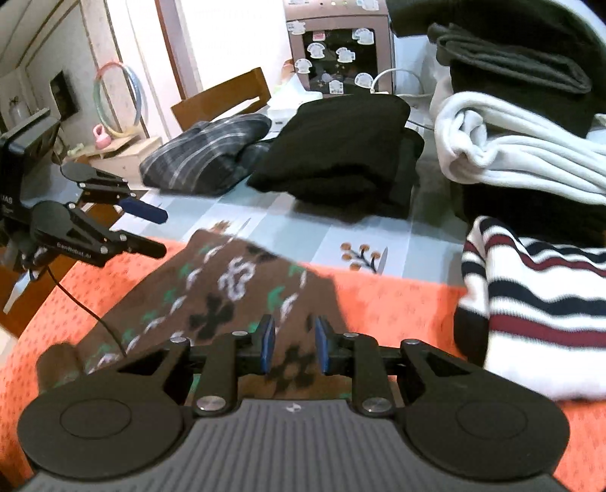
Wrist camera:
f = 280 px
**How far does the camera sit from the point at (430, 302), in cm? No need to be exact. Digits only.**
25

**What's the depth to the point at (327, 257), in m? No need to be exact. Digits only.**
0.32

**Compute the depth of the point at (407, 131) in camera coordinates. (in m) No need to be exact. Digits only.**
0.38

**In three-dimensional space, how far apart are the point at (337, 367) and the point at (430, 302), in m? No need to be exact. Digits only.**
0.20

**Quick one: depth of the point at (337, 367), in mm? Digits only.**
94

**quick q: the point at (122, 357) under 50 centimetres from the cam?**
Yes.

